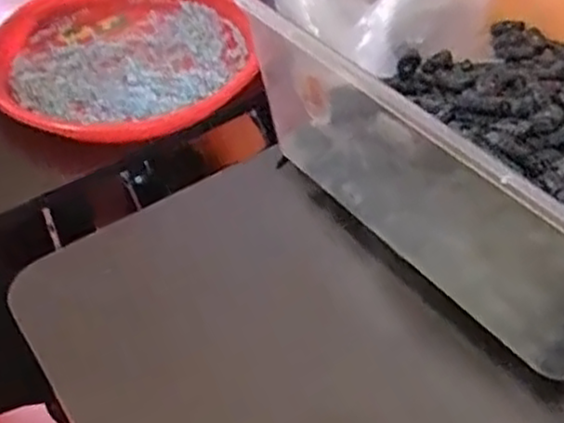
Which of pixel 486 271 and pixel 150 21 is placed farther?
pixel 150 21

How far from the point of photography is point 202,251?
1.761ft

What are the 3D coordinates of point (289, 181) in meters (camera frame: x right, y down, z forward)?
(0.006, -0.023, 0.563)

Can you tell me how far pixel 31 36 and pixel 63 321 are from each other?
0.299m

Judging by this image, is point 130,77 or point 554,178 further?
point 130,77

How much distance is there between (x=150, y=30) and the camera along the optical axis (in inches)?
26.70

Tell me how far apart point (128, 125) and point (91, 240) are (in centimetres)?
11.6

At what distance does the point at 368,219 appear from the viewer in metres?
0.498

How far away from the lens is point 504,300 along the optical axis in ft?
1.448

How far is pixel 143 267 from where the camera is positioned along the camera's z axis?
1.707ft

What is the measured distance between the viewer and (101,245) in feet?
1.632

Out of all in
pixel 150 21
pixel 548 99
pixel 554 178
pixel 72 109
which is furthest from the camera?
pixel 150 21

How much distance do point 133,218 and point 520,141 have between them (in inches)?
10.23

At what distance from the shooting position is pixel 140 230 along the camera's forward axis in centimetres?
50.7

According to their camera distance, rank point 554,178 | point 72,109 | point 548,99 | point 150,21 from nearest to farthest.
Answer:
1. point 554,178
2. point 548,99
3. point 72,109
4. point 150,21

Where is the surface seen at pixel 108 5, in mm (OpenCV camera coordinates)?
(-174, -207, 726)

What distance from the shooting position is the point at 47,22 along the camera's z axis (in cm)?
67.4

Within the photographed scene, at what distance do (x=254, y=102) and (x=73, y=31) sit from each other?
21.3 centimetres

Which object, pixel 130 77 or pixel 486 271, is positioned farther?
pixel 130 77

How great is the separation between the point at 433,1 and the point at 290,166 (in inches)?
6.96

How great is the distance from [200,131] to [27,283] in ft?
0.648

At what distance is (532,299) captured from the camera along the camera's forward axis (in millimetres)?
427

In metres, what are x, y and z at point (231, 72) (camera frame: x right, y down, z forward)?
(-0.043, -0.119, 0.632)
